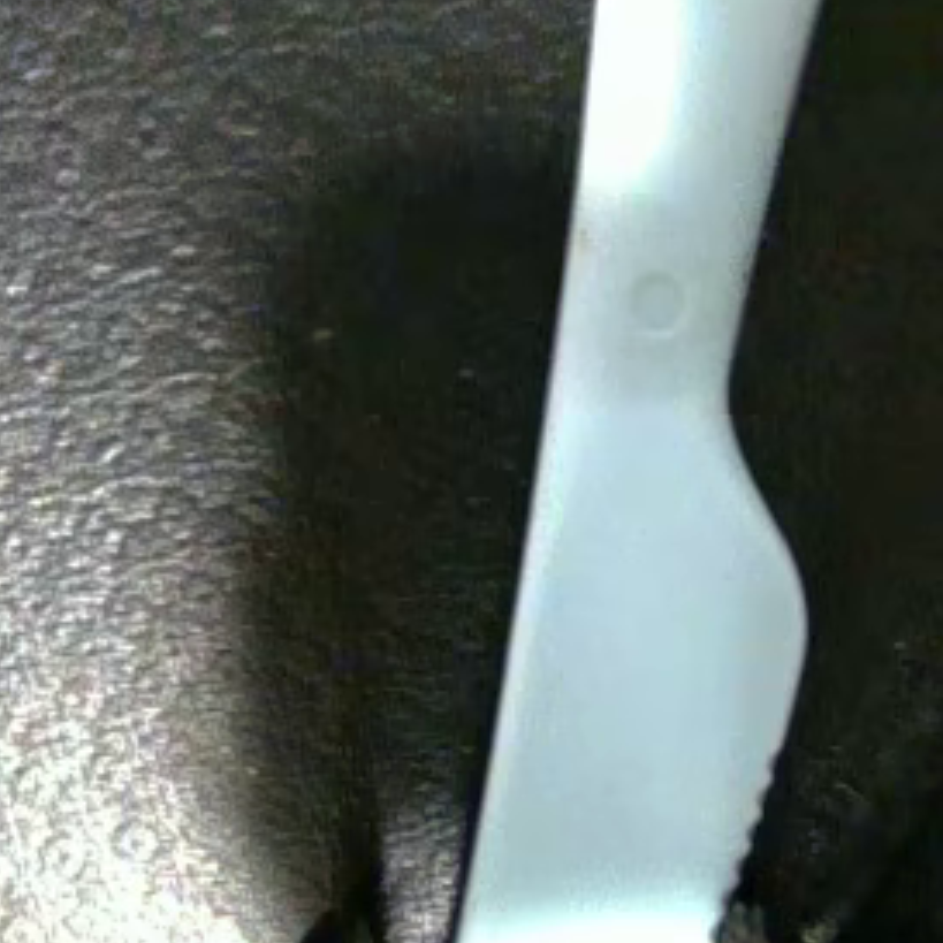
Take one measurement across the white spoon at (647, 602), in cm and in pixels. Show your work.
True size ~ 2.3 cm
Endpoints: (521, 579), (806, 632)
Apparent size = sqrt((806 - 521)**2 + (632 - 579)**2) = 290 px
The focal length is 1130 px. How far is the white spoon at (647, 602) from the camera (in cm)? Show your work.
Distance = focal length * true size / apparent size = 1130 * 2.3 / 290 = 9.0 cm
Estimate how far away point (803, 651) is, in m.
0.09
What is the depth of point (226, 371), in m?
0.08
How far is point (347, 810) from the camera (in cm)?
9.1
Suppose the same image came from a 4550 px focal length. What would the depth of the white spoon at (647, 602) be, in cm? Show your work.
Distance = focal length * true size / apparent size = 4550 * 2.3 / 290 = 36.1 cm
